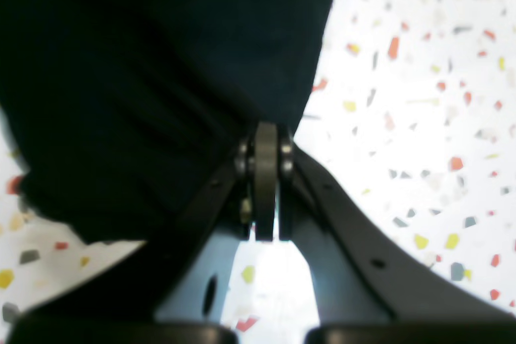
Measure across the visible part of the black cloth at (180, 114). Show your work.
True span ≈ 19.3 cm
Opposite edges: (6, 114), (302, 114)
Span in pixels = 302 − 6 = 296 px
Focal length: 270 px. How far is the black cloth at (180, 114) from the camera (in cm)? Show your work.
Depth = focal length × true span ÷ span in pixels = 270 × 19.3 ÷ 296 = 17.6 cm
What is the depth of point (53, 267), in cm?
17.2
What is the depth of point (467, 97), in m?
0.216
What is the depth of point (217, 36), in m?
0.185
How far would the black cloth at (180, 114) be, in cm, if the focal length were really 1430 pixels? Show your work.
Depth = focal length × true span ÷ span in pixels = 1430 × 19.3 ÷ 296 = 93.2 cm
